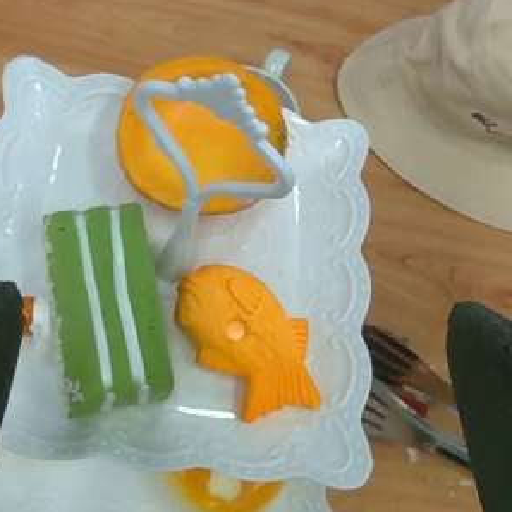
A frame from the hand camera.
### Looking at the gripper camera image, is the green layered cake wider than 2 centimeters?
Yes

### Using the round orange pastry located at x=231, y=499 as the origin, is the green layered cake up or down along the image's vertical axis?
Up

### If the round orange pastry located at x=231, y=499 were picked up and set down at the green layered cake, which way would it have moved across the image: left or right?
Left

### Seen from the wrist camera, is moving the orange fish pastry located at x=251, y=341 toward the green layered cake a move to the right or to the left?
Left

### With the green layered cake as the reference, is the orange fish pastry located at x=251, y=341 down or up on screen?
Down

